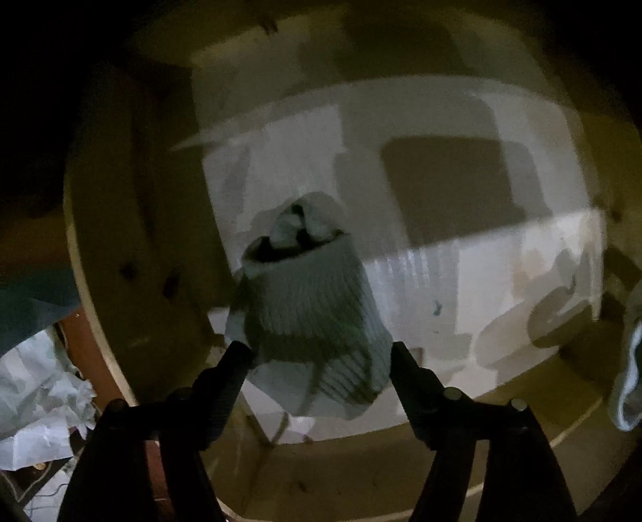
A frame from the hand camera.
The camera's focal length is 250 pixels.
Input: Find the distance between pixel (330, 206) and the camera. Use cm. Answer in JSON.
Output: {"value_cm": 12.9}
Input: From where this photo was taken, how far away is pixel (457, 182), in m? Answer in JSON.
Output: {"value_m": 0.120}
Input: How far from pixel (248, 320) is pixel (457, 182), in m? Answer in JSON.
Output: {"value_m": 0.136}
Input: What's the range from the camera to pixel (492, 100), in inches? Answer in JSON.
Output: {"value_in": 3.9}
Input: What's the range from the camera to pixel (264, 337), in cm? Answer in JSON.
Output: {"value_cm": 10.7}
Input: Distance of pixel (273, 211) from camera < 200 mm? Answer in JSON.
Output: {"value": true}
